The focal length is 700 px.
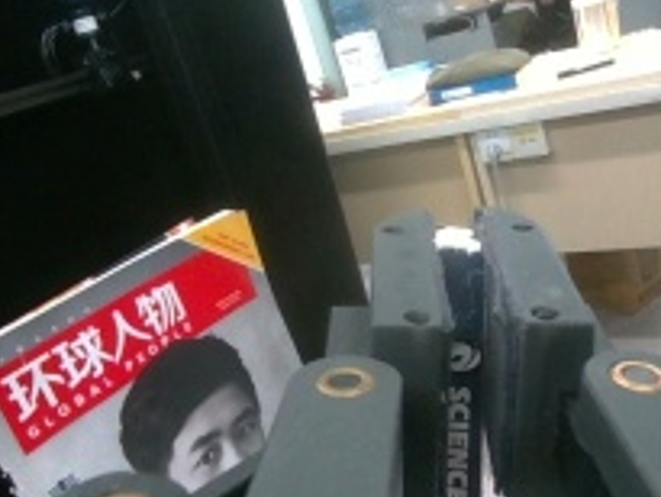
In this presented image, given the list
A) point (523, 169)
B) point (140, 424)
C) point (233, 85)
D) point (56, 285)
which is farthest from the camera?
point (523, 169)

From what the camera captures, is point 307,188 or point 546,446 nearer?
point 546,446

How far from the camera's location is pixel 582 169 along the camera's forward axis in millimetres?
1584

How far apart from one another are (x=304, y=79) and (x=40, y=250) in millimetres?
605

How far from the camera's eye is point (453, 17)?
17.106 ft

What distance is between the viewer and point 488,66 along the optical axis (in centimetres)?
176.0

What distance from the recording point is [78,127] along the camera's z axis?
4.580 feet

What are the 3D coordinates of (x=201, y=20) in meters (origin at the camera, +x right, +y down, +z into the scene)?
(-0.264, -0.471, 1.458)

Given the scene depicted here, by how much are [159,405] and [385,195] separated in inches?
58.86

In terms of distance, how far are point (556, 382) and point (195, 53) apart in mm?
1505

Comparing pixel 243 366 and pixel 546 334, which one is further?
pixel 243 366

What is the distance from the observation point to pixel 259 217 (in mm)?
1626

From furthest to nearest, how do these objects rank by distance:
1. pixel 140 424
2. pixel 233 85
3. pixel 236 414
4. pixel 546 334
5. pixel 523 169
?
pixel 523 169, pixel 233 85, pixel 236 414, pixel 140 424, pixel 546 334

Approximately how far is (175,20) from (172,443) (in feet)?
3.875

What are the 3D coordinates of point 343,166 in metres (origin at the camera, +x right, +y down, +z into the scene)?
(0.039, -0.227, 1.934)

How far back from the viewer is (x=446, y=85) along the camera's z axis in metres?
1.802

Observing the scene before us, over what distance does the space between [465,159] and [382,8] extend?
382.1 cm

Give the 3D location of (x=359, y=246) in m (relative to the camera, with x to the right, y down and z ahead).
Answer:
(0.088, -0.005, 2.033)

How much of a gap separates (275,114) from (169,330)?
108.0 centimetres

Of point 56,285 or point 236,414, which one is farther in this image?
point 56,285

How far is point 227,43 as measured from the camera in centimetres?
145.9

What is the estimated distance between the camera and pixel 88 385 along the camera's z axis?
0.420 metres

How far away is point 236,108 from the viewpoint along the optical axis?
1.516 meters
